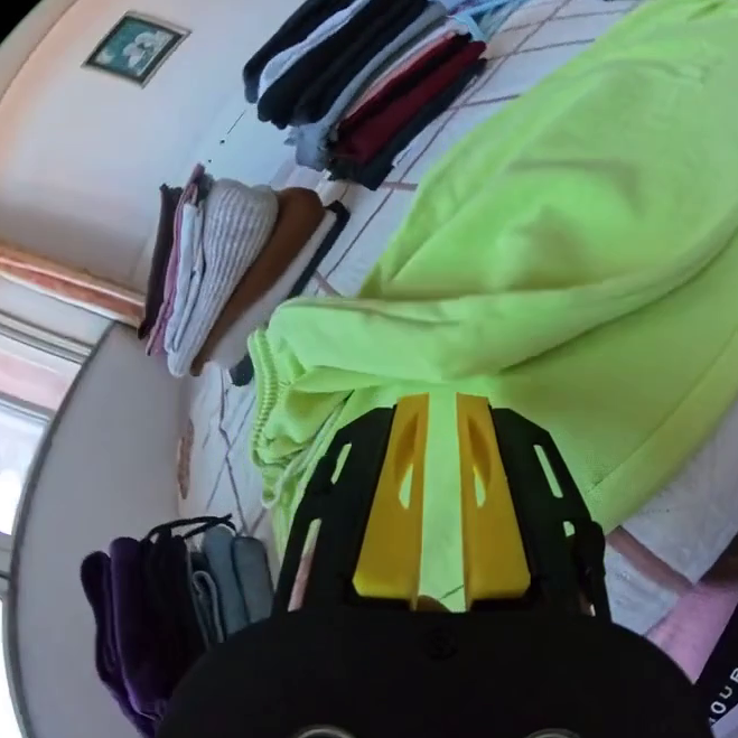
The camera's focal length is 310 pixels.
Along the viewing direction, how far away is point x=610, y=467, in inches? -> 6 in.
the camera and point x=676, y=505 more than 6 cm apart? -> Yes.
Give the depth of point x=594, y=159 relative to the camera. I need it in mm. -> 206 mm.
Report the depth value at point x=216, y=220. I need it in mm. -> 526 mm.
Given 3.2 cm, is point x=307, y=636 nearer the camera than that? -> No.
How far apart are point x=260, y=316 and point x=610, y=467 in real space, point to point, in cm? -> 66 cm.
